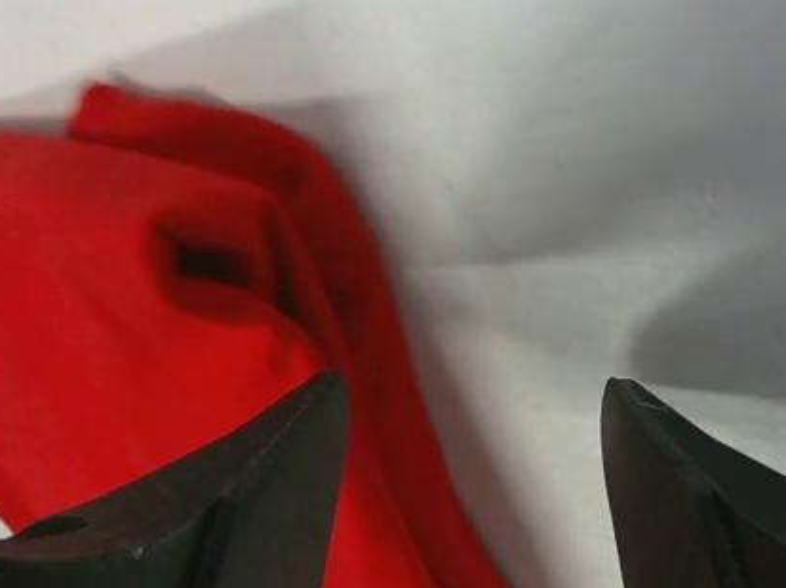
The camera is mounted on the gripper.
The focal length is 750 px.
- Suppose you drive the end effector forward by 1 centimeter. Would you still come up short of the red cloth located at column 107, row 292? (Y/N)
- Y.
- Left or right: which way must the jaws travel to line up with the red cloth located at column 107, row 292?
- Hmm, left.
